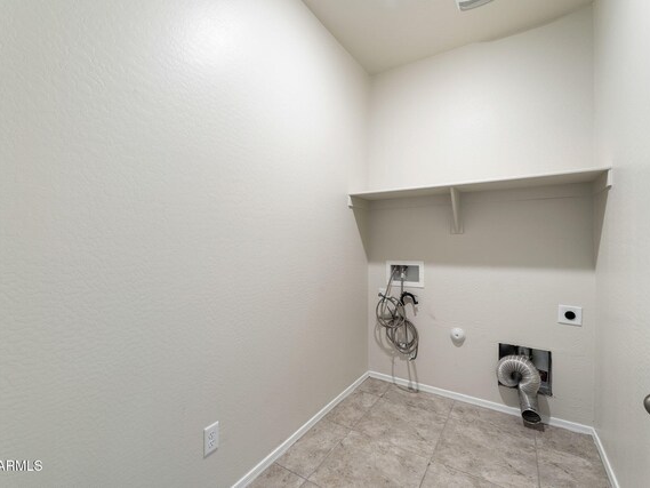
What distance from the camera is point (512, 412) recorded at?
1988 mm

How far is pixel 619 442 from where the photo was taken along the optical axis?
51.6 inches

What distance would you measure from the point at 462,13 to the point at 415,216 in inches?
54.1

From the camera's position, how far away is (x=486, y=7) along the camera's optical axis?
5.93ft

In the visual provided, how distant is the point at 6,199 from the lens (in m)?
0.75

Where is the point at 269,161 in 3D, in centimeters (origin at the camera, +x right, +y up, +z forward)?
(-30, 45, 153)

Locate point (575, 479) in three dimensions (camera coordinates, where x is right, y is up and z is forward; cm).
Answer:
(126, -119, 143)

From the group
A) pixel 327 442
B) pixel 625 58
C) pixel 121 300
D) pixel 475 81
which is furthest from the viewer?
pixel 475 81

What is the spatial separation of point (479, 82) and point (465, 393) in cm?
234

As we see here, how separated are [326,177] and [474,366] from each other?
1.78 metres

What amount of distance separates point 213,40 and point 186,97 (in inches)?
12.6

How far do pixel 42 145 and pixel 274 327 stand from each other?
3.91 ft

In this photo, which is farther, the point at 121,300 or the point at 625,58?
the point at 625,58

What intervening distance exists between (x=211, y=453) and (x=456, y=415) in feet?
5.29

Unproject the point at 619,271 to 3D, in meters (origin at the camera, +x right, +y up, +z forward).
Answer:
(1.37, -0.13, 1.32)

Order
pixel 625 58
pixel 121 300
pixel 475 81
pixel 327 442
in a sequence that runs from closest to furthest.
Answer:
pixel 121 300
pixel 625 58
pixel 327 442
pixel 475 81

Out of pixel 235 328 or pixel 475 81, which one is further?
pixel 475 81

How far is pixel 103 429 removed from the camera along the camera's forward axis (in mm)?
934

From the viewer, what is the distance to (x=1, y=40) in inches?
29.0

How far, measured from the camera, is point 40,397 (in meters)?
0.80

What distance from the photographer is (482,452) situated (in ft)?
5.34

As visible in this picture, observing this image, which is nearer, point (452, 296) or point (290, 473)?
point (290, 473)

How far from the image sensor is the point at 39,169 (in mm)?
797
